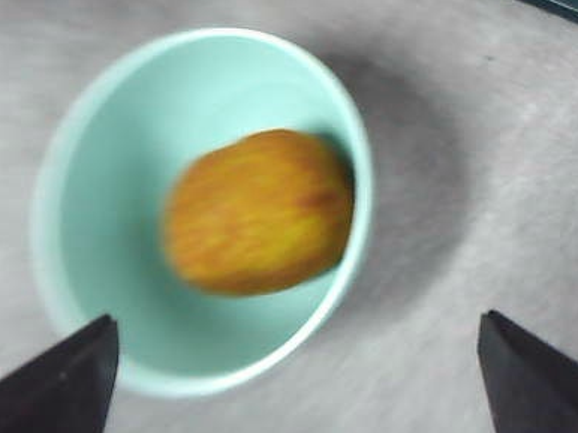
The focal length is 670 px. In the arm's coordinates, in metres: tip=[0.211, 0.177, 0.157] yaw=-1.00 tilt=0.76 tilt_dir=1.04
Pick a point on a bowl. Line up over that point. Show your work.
Bowl: pixel (192, 92)
Going straight down, the gripper lands at: (442, 358)
Gap right in the image ≈ -0.082 m
Gap up in the image ≈ 0.097 m
Image right, in the arm's axes = (cos(yaw), sin(yaw)) = (cos(-1.00), sin(-1.00)) = (0.540, -0.841)
Image up, in the arm's axes = (-sin(yaw), cos(yaw)) = (0.841, 0.540)
Move = gap right · image right + gap up · image up = -0.082 · (0.540, -0.841) + 0.097 · (0.841, 0.540) = (0.037, 0.121) m
Target = tip + move = (0.211, 0.177) + (0.037, 0.121) = (0.248, 0.298) m
Length of the move = √(0.037² + 0.121²) = 0.127 m
Lined up already (within 0.02 m)? 0.127 ≥ 0.02, so no
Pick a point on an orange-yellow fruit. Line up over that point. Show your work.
Orange-yellow fruit: pixel (259, 209)
Going straight down, the gripper lands at: (442, 358)
Gap right in the image ≈ -0.048 m
Gap up in the image ≈ 0.046 m
Image right, in the arm's axes = (cos(yaw), sin(yaw)) = (cos(-1.00), sin(-1.00)) = (0.540, -0.841)
Image up, in the arm's axes = (-sin(yaw), cos(yaw)) = (0.841, 0.540)
Move = gap right · image right + gap up · image up = -0.048 · (0.540, -0.841) + 0.046 · (0.841, 0.540) = (0.013, 0.065) m
Target = tip + move = (0.211, 0.177) + (0.013, 0.065) = (0.224, 0.242) m
Length of the move = √(0.013² + 0.065²) = 0.066 m
Lined up already (within 0.02 m)? 0.066 ≥ 0.02, so no
